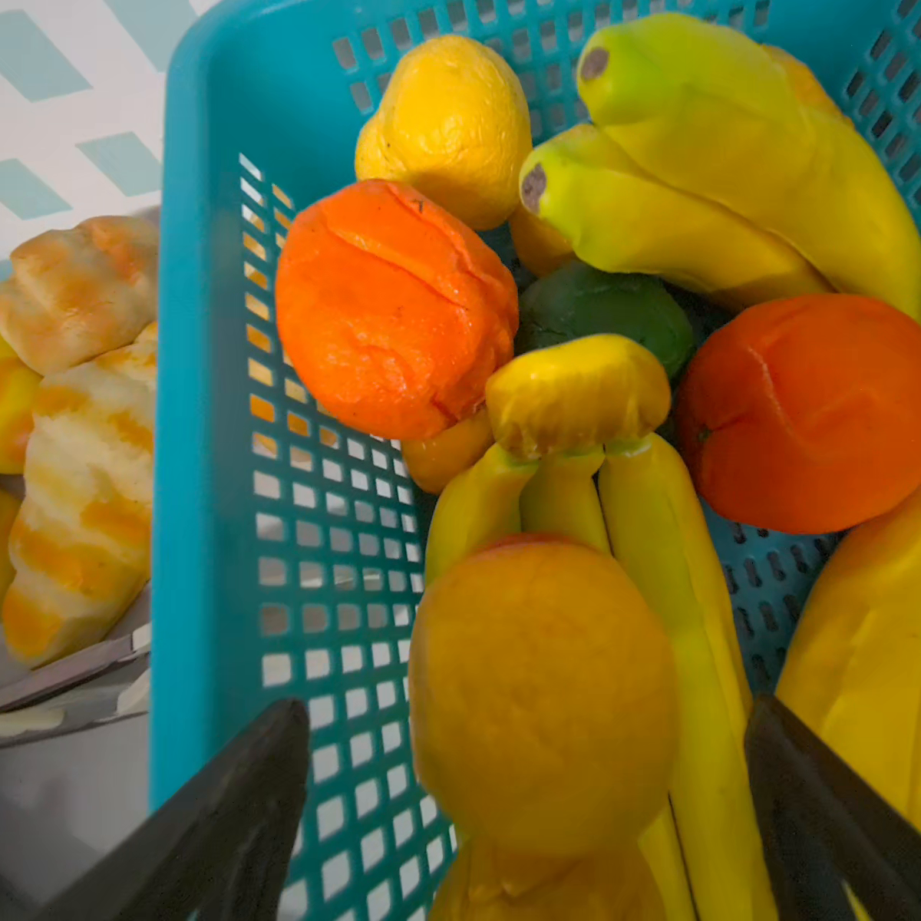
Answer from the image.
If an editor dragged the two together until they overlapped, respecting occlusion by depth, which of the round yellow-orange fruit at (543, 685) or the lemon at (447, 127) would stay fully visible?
The round yellow-orange fruit
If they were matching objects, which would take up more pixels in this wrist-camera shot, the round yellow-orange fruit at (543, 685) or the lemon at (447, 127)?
The round yellow-orange fruit
